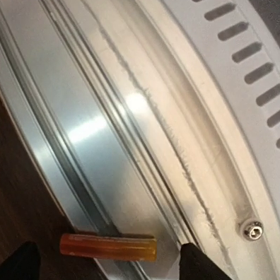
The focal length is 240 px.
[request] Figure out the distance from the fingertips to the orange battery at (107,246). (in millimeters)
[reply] 6 mm
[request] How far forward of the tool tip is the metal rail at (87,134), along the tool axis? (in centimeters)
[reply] 3.2 cm
